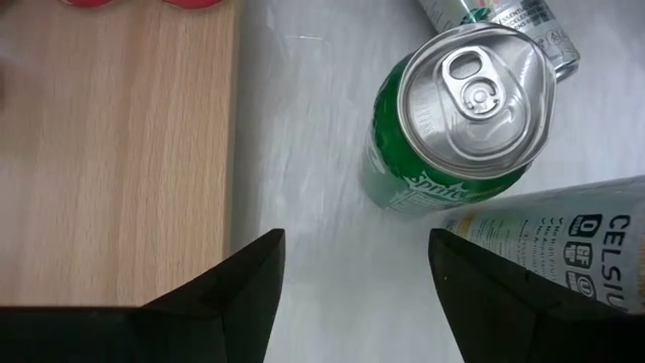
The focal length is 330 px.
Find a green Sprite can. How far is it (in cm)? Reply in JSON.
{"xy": [458, 137], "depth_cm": 10.3}
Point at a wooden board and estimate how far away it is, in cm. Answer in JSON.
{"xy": [117, 85], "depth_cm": 19.5}
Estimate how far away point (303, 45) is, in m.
0.243
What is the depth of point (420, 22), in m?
0.243
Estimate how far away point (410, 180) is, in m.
0.115
